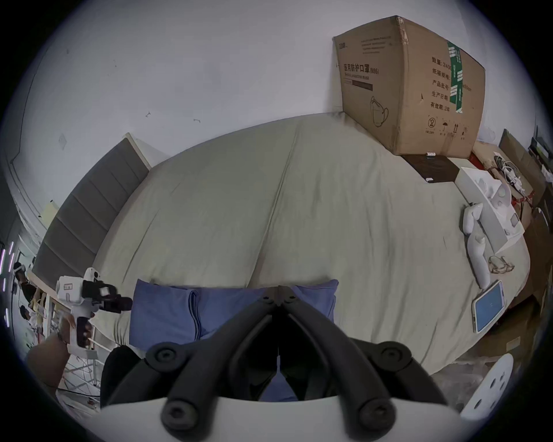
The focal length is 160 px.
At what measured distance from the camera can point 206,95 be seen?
2.411ft

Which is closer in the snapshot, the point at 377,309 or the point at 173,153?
the point at 377,309

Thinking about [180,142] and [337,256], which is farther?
[180,142]

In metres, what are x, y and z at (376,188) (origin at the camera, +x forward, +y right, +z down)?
(0.366, 0.258, -0.085)

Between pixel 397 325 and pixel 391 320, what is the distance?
0.049ft

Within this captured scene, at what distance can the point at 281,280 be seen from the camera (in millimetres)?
279

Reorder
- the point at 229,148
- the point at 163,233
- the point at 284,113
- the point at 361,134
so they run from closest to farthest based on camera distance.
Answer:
the point at 163,233 < the point at 361,134 < the point at 229,148 < the point at 284,113

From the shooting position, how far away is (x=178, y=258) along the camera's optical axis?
365mm

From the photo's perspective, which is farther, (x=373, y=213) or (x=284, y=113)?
(x=284, y=113)

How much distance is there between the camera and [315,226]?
0.335 metres

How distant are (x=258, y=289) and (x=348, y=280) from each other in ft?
0.509

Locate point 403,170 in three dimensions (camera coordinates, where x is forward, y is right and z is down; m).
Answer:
(0.389, 0.391, -0.156)

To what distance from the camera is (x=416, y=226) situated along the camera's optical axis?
0.274 m

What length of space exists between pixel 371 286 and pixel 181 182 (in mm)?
768

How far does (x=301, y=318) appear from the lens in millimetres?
71

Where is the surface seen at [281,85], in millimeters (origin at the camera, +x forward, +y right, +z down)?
(727, 31, -779)

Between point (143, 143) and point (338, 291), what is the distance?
1499mm

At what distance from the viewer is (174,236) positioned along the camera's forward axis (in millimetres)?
423

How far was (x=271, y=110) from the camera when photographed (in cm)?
84.9

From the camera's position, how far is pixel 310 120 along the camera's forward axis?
0.772 metres

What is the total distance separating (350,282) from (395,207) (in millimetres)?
217

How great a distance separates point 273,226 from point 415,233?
31.8 cm

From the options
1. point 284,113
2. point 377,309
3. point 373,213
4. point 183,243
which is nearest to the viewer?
point 377,309
